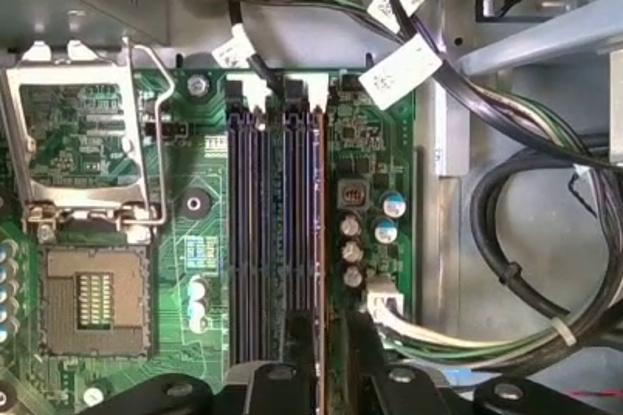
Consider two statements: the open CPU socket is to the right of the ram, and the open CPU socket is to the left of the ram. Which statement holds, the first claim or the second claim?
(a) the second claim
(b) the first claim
a
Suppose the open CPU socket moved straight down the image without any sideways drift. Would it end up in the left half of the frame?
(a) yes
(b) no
a
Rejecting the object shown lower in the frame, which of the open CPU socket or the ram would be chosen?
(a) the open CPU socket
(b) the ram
b
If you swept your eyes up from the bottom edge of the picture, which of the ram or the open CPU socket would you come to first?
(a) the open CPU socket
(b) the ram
a
